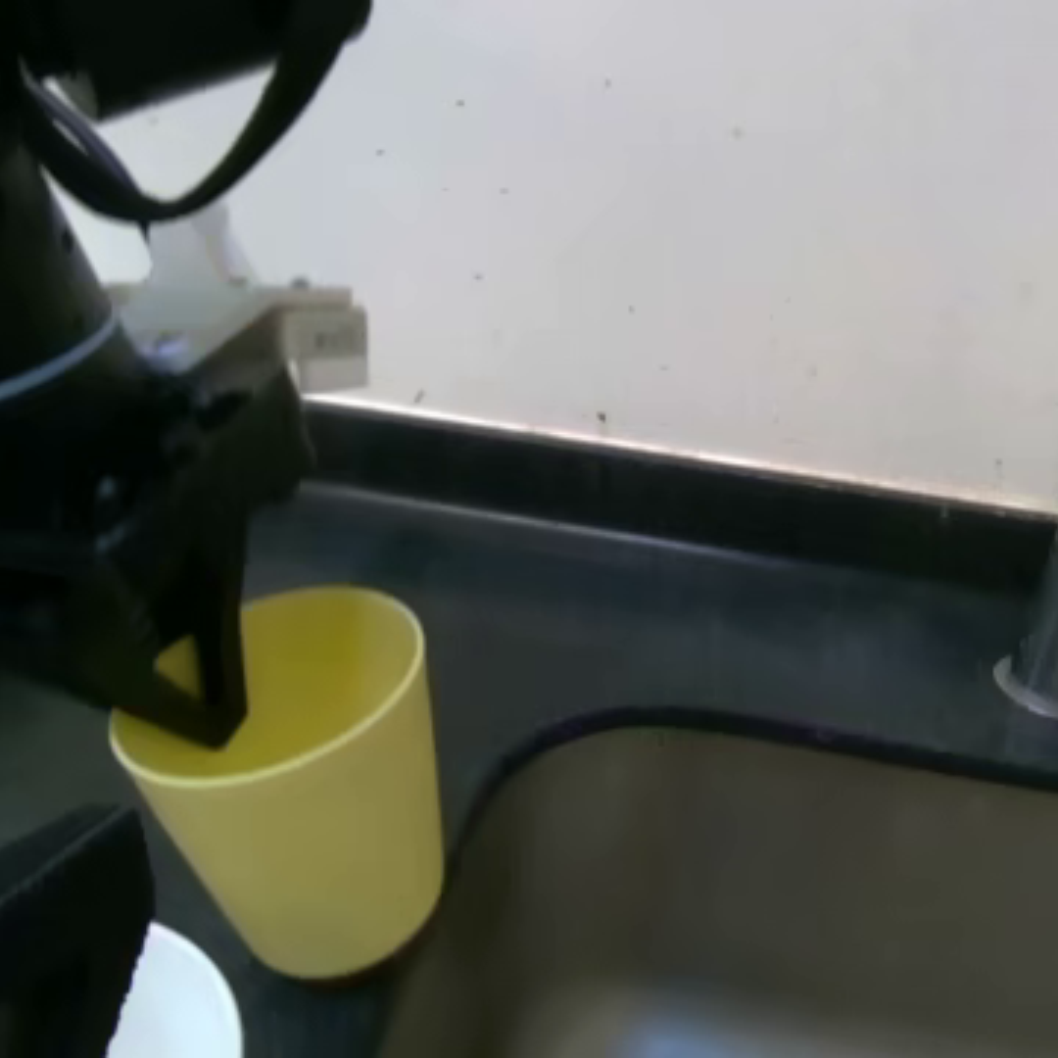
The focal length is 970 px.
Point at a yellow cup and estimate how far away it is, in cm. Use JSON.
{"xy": [289, 780], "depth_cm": 20.5}
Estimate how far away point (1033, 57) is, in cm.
41.6
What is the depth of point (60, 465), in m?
0.182
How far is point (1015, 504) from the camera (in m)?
0.496
